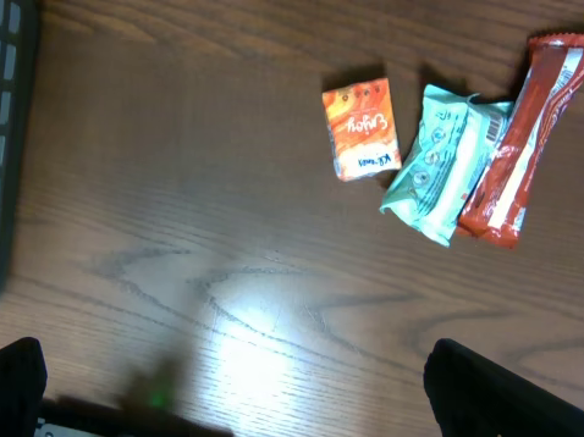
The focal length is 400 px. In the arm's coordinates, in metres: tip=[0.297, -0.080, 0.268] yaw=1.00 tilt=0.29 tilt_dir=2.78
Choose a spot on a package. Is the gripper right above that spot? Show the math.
Package: pixel (463, 126)
Going straight down, the gripper lands at: (252, 205)
Gap right in the image ≈ 0.171 m
Gap up in the image ≈ 0.072 m
Image right, in the arm's axes = (cos(yaw), sin(yaw)) = (cos(1.00), sin(1.00)) = (0.540, 0.841)
Image up, in the arm's axes = (-sin(yaw), cos(yaw)) = (-0.841, 0.540)
Move = gap right × image right + gap up × image up = 0.171 × (0.540, 0.841) + 0.072 × (-0.841, 0.540) = (0.032, 0.183) m
Goal = tip + move = (0.297, -0.080) + (0.032, 0.183) = (0.329, 0.103) m
Length of the move = √(0.032² + 0.183²) = 0.186 m
Lined up (within 0.02 m)? 0.186 ≥ 0.02, so no
